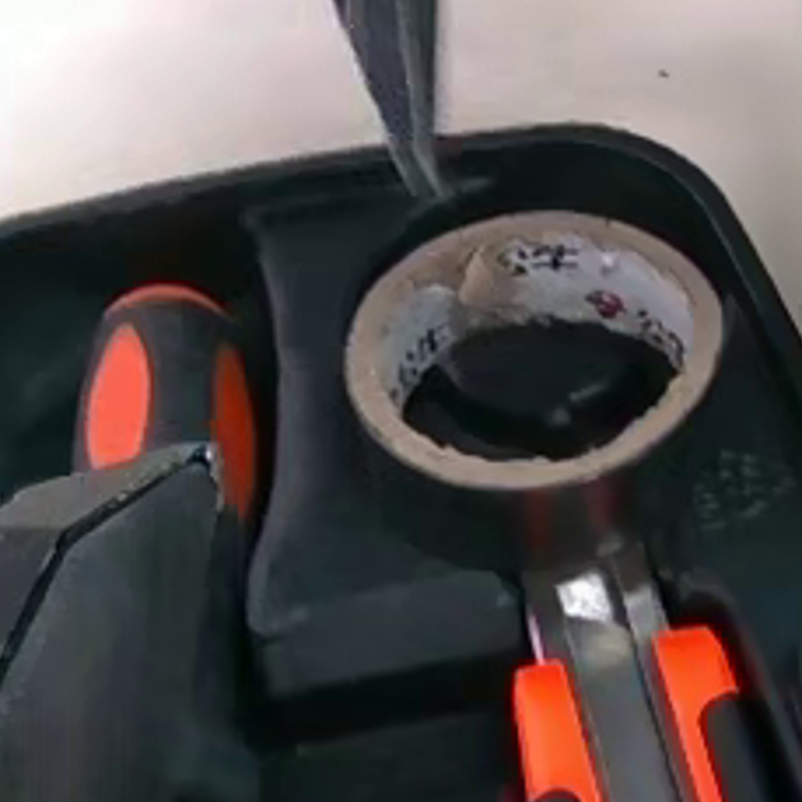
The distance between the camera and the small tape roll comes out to 21 centimetres.
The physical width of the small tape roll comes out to 5 centimetres.
